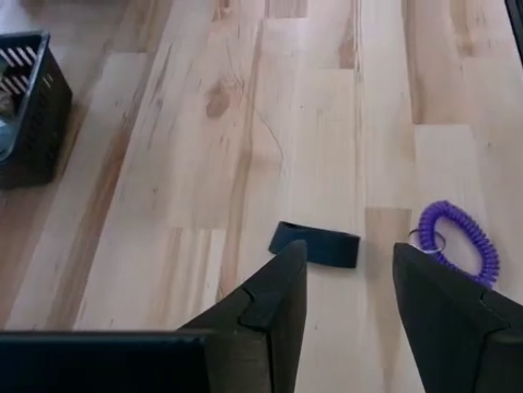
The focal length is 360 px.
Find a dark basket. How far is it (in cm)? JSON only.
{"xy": [34, 82], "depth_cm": 23.6}
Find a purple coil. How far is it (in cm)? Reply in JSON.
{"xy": [442, 209], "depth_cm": 23.2}
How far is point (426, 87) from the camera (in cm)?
28.6
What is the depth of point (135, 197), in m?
0.255
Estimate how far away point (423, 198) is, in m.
0.245
